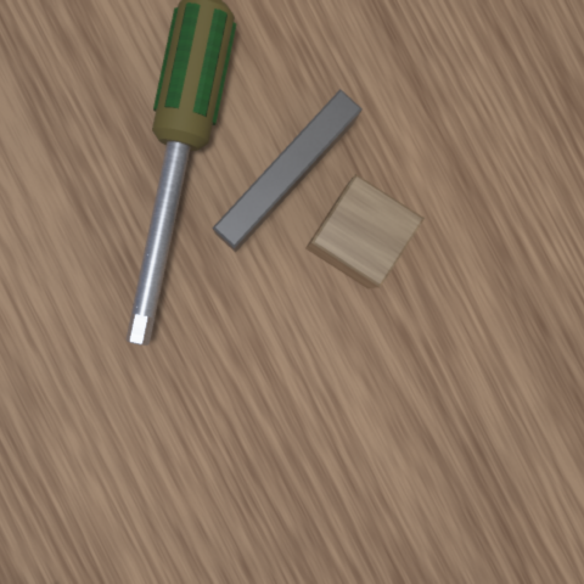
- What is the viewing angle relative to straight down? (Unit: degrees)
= 3
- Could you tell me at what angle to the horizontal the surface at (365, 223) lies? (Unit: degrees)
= 0
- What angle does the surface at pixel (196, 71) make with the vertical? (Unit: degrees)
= 82
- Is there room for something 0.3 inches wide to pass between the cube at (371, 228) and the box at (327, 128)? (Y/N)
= Y.
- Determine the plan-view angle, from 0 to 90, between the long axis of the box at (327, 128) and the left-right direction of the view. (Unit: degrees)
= 47
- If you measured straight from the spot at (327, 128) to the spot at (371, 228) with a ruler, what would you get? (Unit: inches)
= 1.4
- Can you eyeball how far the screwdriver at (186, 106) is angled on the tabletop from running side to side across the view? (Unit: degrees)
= 78
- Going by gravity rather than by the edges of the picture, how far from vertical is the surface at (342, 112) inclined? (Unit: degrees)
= 90
